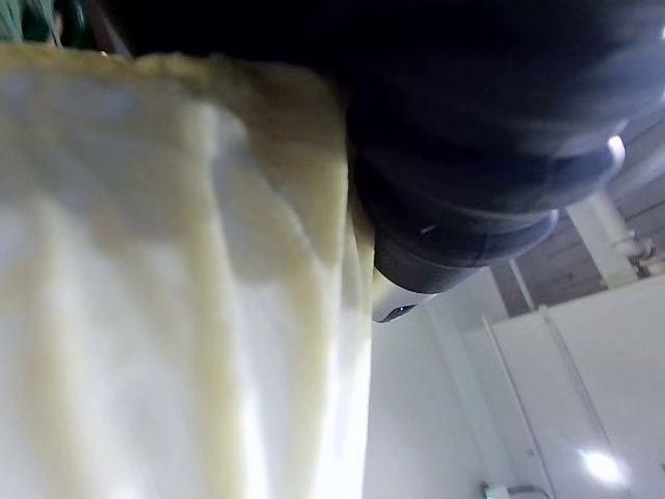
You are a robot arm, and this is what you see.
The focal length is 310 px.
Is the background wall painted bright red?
No, it is not.
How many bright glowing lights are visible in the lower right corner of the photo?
One light
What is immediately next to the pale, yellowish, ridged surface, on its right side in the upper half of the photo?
A dark, rounded, ribbed object is next to the pale ridged surface.
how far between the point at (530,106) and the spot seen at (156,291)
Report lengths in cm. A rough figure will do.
Estimated: 7 centimetres.
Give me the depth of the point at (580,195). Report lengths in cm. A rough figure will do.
Roughly 6 centimetres from the viewpoint.
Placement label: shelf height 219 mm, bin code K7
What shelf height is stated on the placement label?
219 mm
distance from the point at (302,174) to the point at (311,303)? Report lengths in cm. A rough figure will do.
Straight line: 3 centimetres.
